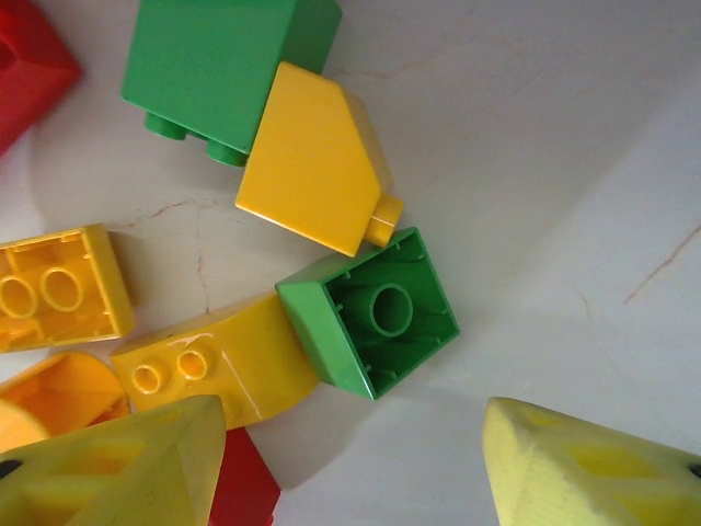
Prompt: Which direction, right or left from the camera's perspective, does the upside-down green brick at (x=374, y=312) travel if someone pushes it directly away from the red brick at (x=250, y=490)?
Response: right

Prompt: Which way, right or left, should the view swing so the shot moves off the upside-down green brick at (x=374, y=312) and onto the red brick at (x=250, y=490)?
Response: left

